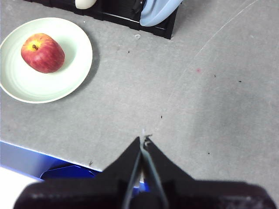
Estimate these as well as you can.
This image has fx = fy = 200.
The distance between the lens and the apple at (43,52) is thirty-six centimetres.
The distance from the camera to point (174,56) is forty-four centimetres.
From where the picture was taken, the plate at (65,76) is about forty-two centimetres away.
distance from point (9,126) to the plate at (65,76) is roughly fifteen centimetres
